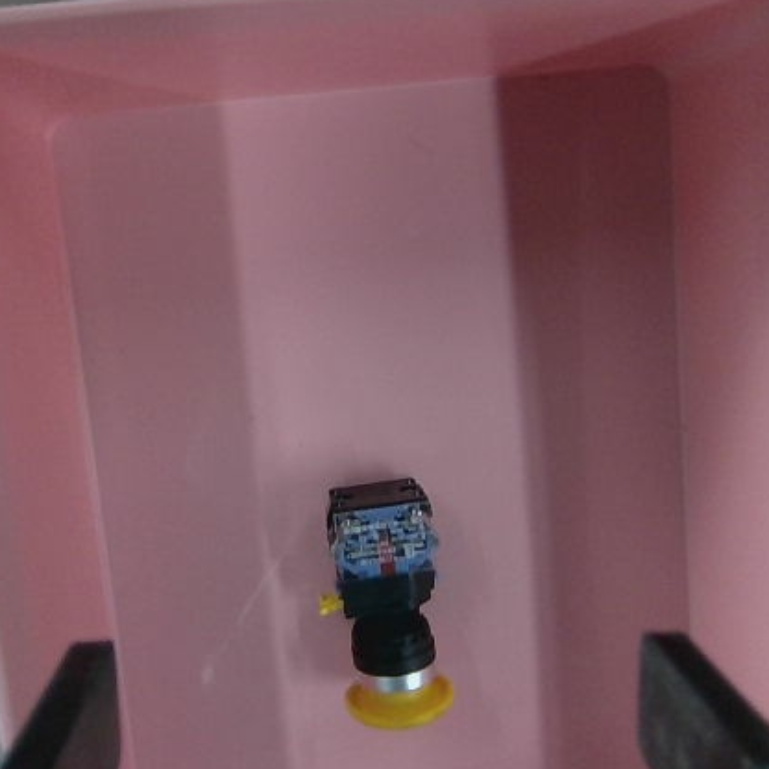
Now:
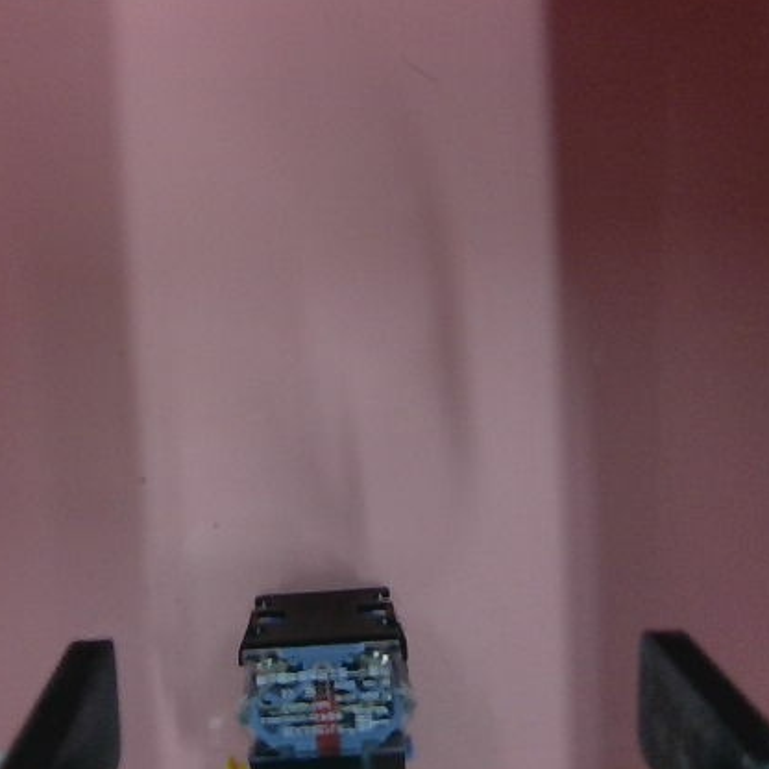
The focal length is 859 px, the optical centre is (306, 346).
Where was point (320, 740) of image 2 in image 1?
[383, 566]
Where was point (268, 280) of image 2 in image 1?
[329, 284]
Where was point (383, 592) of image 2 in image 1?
[410, 480]
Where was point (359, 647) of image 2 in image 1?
[404, 507]
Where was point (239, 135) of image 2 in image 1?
[307, 192]
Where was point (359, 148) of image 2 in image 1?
[384, 197]
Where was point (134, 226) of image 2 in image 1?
[240, 253]
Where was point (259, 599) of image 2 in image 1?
[331, 491]
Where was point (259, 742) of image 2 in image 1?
[345, 570]
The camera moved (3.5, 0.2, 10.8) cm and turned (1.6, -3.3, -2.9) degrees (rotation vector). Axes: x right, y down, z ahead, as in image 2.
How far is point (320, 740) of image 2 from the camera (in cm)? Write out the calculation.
Same point in image 1: (383, 566)
Lens distortion: small
Without the rotation = (383, 566) rotated by (-1.6, 3.3, 2.9) degrees = (422, 598)
Parallax in y = 598 - 740 = -142 px
Pixels from centre = 598 - 346 = 252 px
Depth = (focal length * move down - pixels from centre * move ahead) / parallax = (859 * 0.2 - 252 * 10.8) / (-142) = (171.8 - 2721.6) / (-142) = -2549.8 / (-142) = 18.0 cm
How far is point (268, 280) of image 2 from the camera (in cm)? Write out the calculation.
Same point in image 1: (329, 284)
Lens distortion: small
Without the rotation = (329, 284) rotated by (-1.6, 3.3, 2.9) degrees = (381, 310)
Parallax in x = 381 - 268 = 113 px
Pixels from centre = 381 - 306 = 75 px
Depth = (focal length * move right - pixels from centre * move ahead) / parallax = (859 * 3.5 - 75 * 10.8) / 113 = (3006.5 - 810) / 113 = 2196.5 / 113 = 19.4 cm
